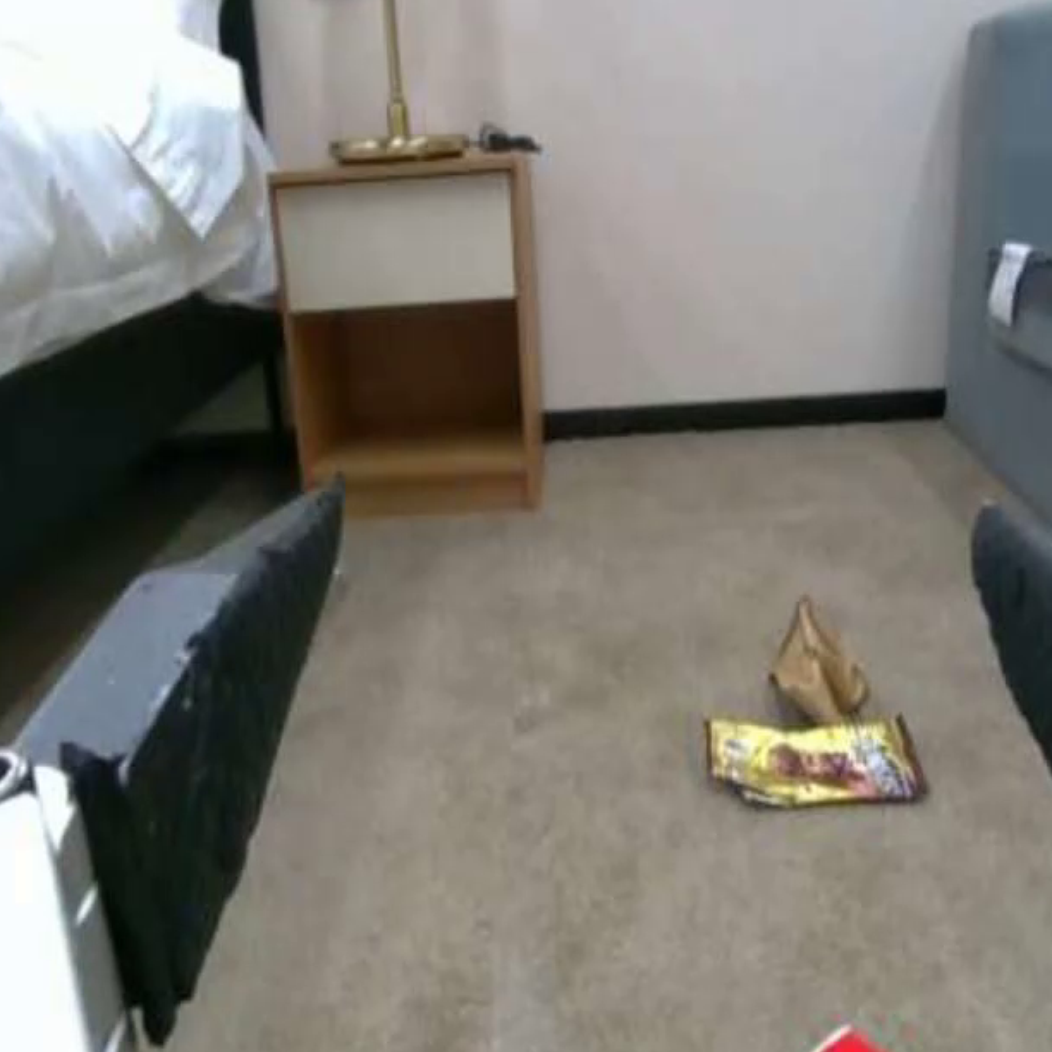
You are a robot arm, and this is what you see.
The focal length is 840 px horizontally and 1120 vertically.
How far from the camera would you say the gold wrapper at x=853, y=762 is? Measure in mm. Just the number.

841

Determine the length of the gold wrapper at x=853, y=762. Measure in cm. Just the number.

20.5

